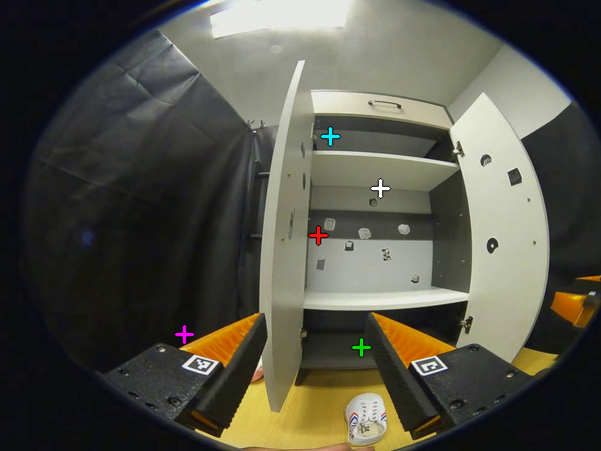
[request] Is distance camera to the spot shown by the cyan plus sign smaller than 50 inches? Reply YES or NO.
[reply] YES
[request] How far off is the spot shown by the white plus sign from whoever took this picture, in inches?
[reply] 28.1
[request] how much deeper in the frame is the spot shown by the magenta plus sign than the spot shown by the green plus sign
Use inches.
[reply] 4.3
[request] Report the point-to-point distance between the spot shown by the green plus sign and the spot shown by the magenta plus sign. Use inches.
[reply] 25.1
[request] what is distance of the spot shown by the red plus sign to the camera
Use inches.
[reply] 28.2
